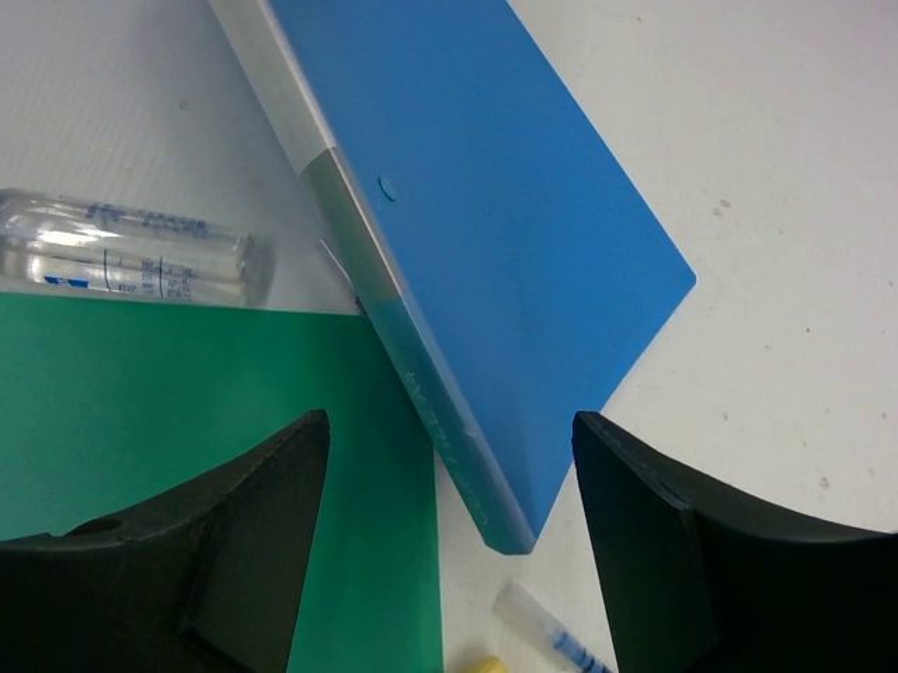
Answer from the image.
1. Tell me the distance from the camera to the small tube at (554, 638). Answer in a sentence.
It's about 10 inches away.
2. How far to the side of the end effector does the small tube at (554, 638) lie? Tell me briefly.
Probably 2 inches right.
